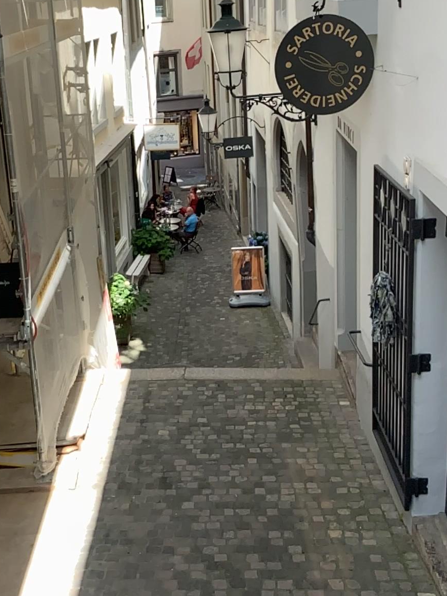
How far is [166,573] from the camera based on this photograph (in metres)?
5.07

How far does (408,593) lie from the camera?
4.87 metres

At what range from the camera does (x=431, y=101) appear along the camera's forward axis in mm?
4135

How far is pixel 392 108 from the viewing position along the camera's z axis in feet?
16.0

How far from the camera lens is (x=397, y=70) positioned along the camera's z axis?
4689 millimetres

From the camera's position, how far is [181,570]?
5.10 metres
